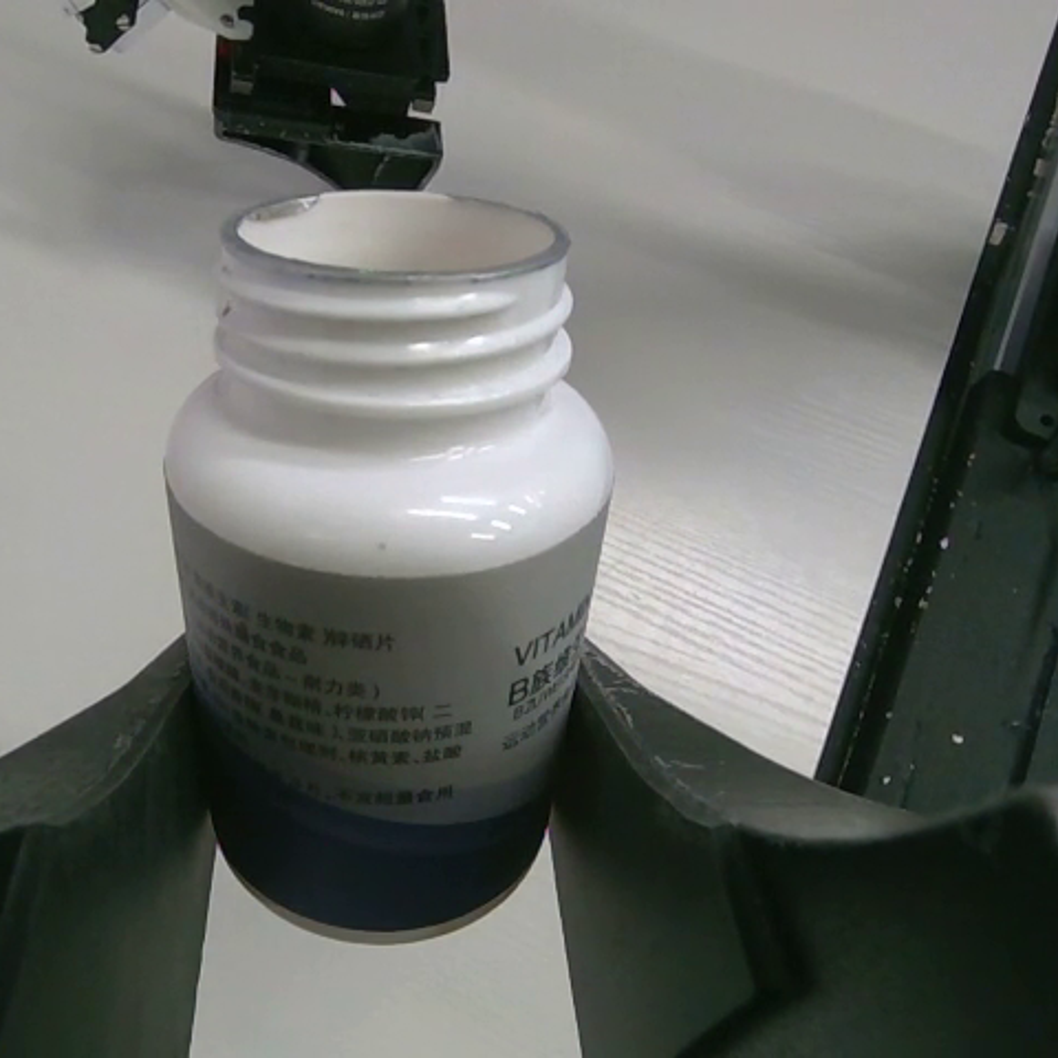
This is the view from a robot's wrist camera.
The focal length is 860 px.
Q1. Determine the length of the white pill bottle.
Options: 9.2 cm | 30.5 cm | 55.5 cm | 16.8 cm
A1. 9.2 cm

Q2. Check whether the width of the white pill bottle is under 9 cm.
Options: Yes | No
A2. Yes

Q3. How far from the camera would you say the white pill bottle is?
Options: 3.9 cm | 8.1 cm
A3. 8.1 cm

